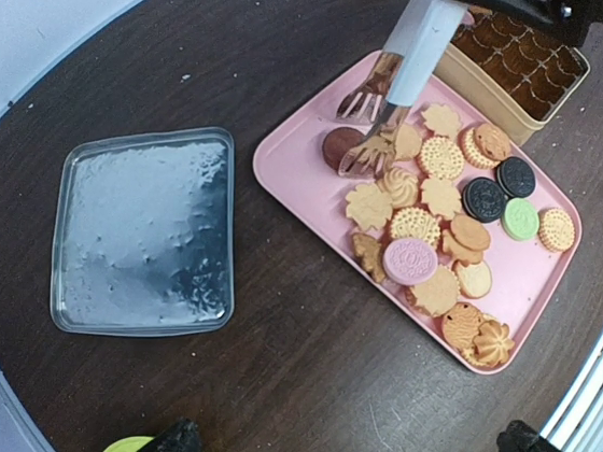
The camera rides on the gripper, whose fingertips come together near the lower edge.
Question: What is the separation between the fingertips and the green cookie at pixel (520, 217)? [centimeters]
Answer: Approximately 31.6 centimeters.

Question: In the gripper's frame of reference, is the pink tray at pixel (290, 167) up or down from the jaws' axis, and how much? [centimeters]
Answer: 3.0 centimeters up.

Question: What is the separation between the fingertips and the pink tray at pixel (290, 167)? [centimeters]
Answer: Approximately 27.1 centimeters.

